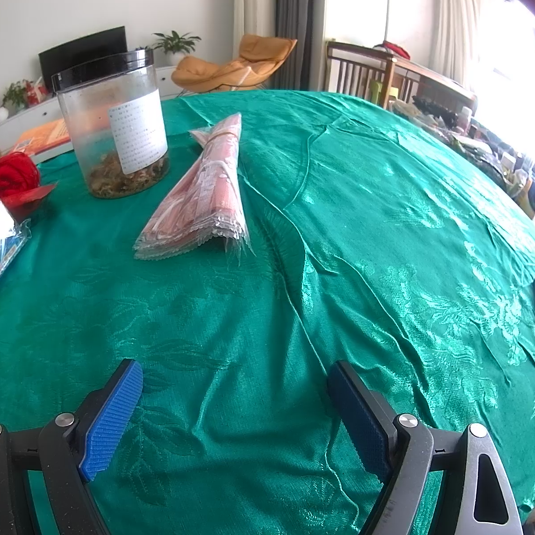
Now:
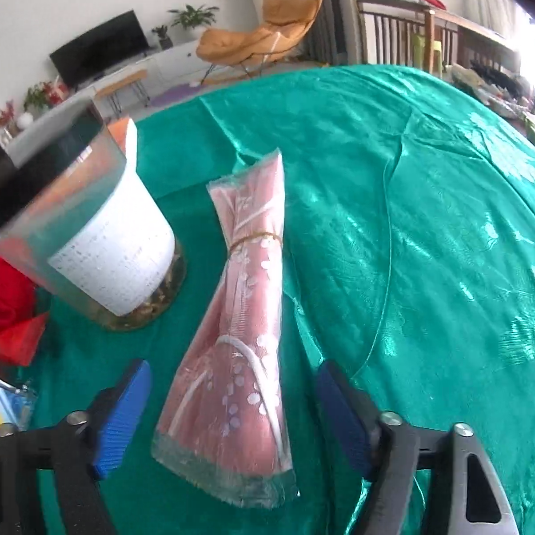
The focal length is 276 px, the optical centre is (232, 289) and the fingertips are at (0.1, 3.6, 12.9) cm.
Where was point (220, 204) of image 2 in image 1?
[197, 134]
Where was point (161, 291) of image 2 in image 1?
[154, 169]
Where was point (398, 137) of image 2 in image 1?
[324, 126]
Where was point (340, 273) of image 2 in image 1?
[273, 167]
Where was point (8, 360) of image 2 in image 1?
[15, 204]
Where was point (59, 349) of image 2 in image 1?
[54, 215]
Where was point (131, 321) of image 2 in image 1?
[129, 184]
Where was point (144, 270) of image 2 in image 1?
[152, 144]
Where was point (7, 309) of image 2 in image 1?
[19, 180]
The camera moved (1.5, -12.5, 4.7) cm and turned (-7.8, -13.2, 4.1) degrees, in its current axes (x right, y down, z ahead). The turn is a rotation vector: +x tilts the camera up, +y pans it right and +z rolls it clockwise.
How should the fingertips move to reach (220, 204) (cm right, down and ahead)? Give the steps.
Same point in image 1: (197, 134)
Lens distortion: too large to triangulate
Depth by eye ~ 16.7 cm
Right of the camera ~ -0.8 cm
Down from the camera ~ -5.4 cm
From the fingertips = (right, down, depth) - fingertips = (-0.8, -5.4, 16.7) - (0.1, 3.6, 12.9) = (-0.9, -9.0, 3.8) cm
Between the fingers? no
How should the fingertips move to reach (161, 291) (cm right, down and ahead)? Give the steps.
Same point in image 1: (154, 169)
Lens distortion: too large to triangulate
Depth by eye ~ 15.1 cm
Right of the camera = (x - centre x) * depth / focal length = (161 - 232) * 15.1 / 276 = -3.9 cm
Down from the camera = (y - centre y) * depth / focal length = (291 - 289) * 15.1 / 276 = 0.1 cm
From the fingertips = (right, down, depth) - fingertips = (-3.9, 0.1, 15.1) - (0.1, 3.6, 12.9) = (-4.0, -3.5, 2.2) cm
Between the fingers? no
